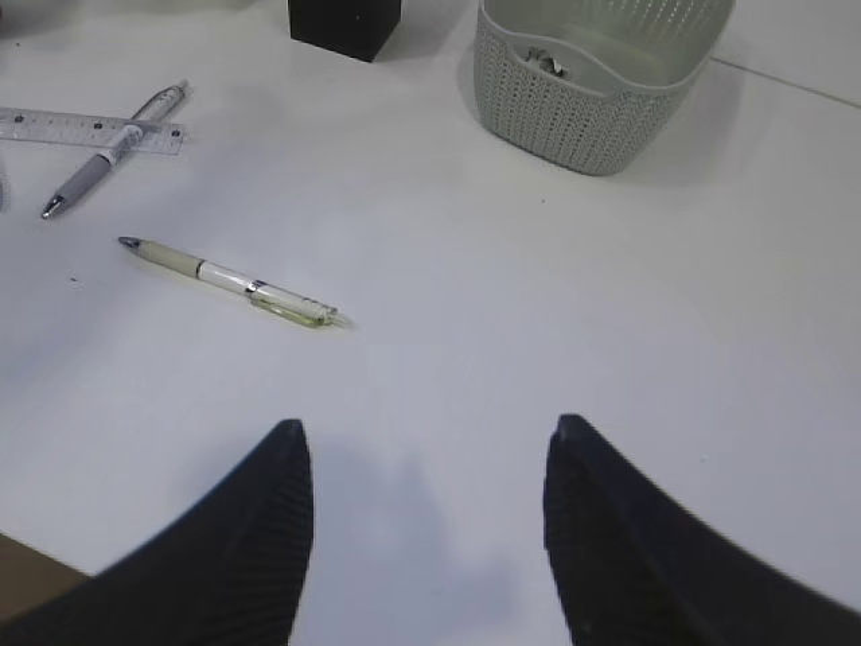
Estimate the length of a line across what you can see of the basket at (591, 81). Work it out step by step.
Physical span: about 14.7 cm
Opposite edges: (474, 88), (690, 88)
Span in the image = 690 - 474 = 216 px
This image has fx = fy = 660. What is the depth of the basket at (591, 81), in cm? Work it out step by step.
Depth = focal length * physical span / span in the image = 660 * 14.7 / 216 = 44.9 cm
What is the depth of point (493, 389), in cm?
37.7
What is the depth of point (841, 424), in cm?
39.1
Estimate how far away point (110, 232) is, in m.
0.41
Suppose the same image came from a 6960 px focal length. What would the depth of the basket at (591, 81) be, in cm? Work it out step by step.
Depth = focal length * physical span / span in the image = 6960 * 14.7 / 216 = 473.7 cm
